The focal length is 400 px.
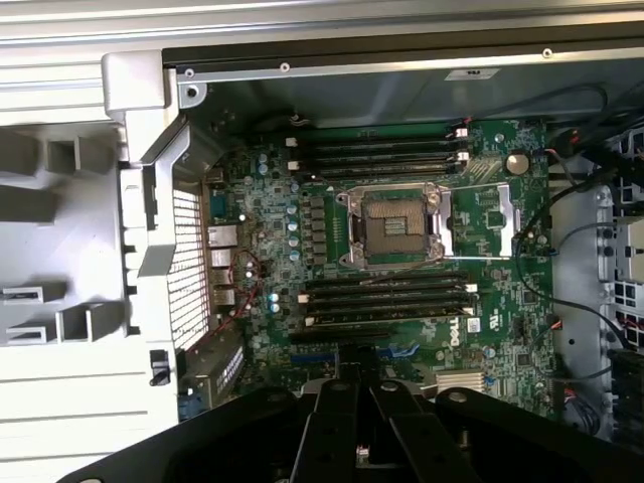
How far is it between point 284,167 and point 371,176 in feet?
0.259

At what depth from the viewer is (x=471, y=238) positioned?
360 millimetres

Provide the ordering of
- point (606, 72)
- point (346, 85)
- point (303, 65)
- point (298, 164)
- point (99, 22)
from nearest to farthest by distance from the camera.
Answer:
point (303, 65) → point (346, 85) → point (606, 72) → point (298, 164) → point (99, 22)

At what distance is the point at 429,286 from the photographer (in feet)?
1.173

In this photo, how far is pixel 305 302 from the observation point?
0.345m

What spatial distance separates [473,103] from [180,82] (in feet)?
0.715

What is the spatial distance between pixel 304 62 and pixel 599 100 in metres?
0.248

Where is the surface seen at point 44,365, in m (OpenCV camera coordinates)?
(-0.269, 0.116, 0.380)

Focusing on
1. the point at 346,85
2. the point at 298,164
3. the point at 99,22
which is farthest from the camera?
the point at 99,22

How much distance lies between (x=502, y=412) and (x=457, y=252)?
279 mm

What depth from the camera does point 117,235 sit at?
36.9 centimetres

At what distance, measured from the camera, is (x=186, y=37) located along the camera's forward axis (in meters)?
0.369

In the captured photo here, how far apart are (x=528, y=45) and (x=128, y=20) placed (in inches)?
13.66

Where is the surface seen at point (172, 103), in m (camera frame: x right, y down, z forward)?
(-0.078, -0.075, 0.207)

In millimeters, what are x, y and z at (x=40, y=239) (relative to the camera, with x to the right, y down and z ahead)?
(-263, -6, 367)

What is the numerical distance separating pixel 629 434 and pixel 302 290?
300 mm

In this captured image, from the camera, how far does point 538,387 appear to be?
364mm

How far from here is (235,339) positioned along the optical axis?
338mm

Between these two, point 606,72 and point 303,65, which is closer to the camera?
point 303,65

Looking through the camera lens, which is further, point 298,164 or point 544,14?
point 544,14

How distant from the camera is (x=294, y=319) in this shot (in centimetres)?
36.2

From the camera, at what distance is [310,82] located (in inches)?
8.55

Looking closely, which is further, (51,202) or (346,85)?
(51,202)
